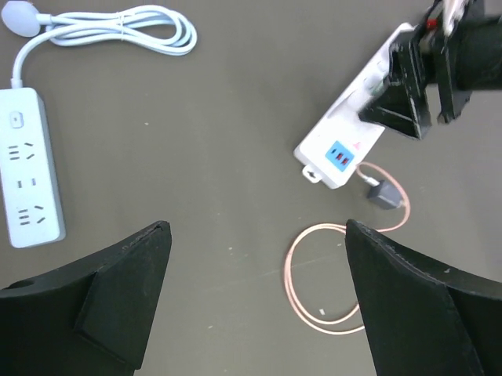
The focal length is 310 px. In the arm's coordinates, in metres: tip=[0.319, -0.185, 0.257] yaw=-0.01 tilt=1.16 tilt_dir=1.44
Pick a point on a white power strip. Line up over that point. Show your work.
White power strip: at (340, 140)
Spot straight below the gripper: (207, 254)
Offset right in the image ≈ 0.167 m
Offset up in the image ≈ 0.152 m
Image right, in the arm's axes = (cos(yaw), sin(yaw)) = (cos(-0.01), sin(-0.01)) = (1.000, -0.010)
Image up, in the arm's axes = (-sin(yaw), cos(yaw)) = (0.010, 1.000)
Move = offset right × image right + offset up × image up = 0.167 × (1.000, -0.010) + 0.152 × (0.010, 1.000) = (0.169, 0.150) m
Target = tip + move = (0.319, -0.185) + (0.169, 0.150) = (0.488, -0.035) m
Distance to move = √(0.169² + 0.150²) = 0.226 m
Lined up before moving (within 0.02 m)? 0.226 ≥ 0.02, so no
